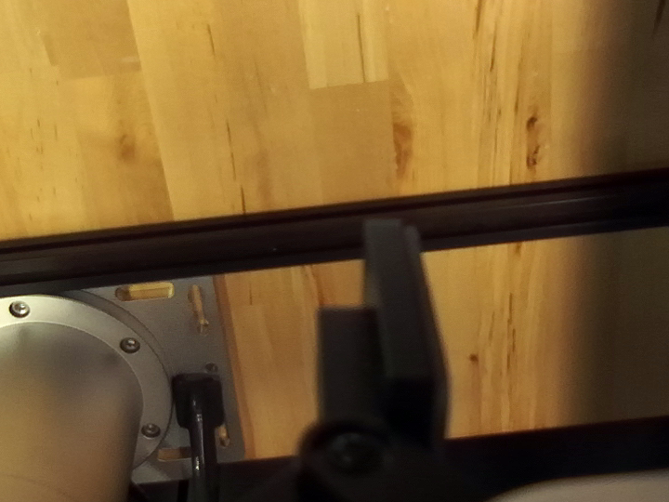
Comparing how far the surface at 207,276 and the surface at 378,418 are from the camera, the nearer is the surface at 378,418.
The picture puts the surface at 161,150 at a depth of four hundred forty-six millimetres.
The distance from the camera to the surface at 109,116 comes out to four hundred thirty-seven millimetres.
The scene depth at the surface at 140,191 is four hundred fifty-six millimetres.
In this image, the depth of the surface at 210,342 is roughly four hundred ninety-eight millimetres.
